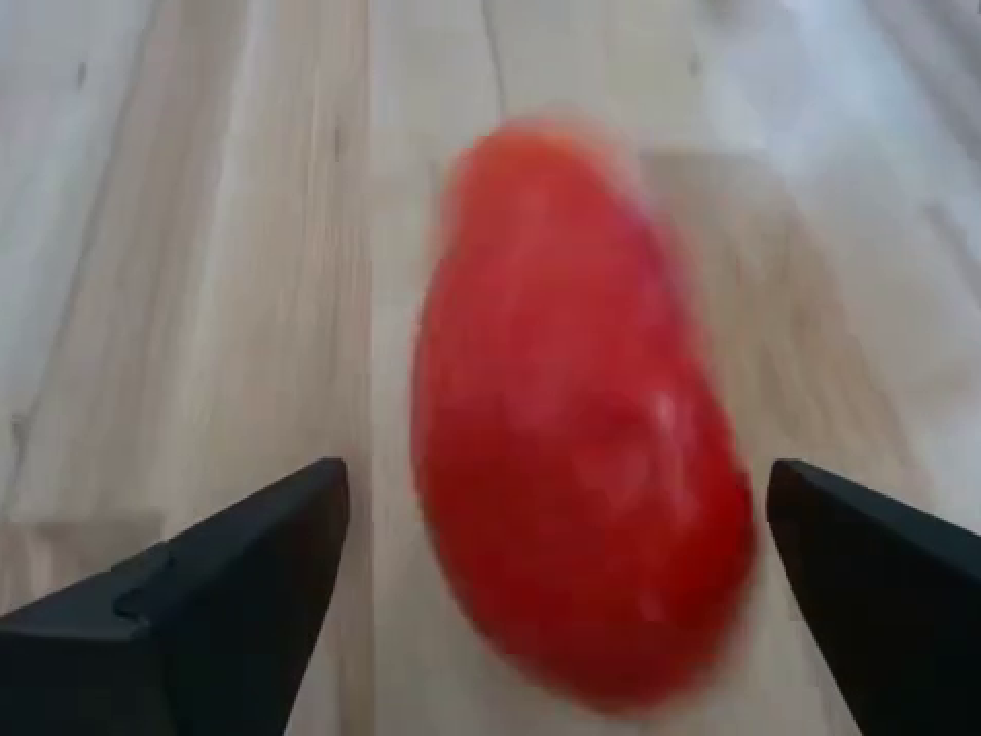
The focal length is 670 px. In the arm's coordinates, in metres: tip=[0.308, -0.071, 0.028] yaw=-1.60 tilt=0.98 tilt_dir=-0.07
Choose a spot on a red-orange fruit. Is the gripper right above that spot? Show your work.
Red-orange fruit: pixel (578, 408)
Spot straight below the gripper: (571, 489)
Offset right in the image ≈ 0.001 m
Offset up in the image ≈ 0.010 m
Image right, in the arm's axes = (cos(yaw), sin(yaw)) = (cos(-1.60), sin(-1.60)) = (-0.029, -1.000)
Image up, in the arm's axes = (-sin(yaw), cos(yaw)) = (1.000, -0.029)
Move = offset right × image right + offset up × image up = 0.001 × (-0.029, -1.000) + 0.010 × (1.000, -0.029) = (0.010, -0.001) m
Target = tip + move = (0.308, -0.071) + (0.010, -0.001) = (0.318, -0.072) m
Length of the move = √(0.010² + (-0.001)²) = 0.010 m
Lined up (within 0.02 m)? 0.010 < 0.02, so yes
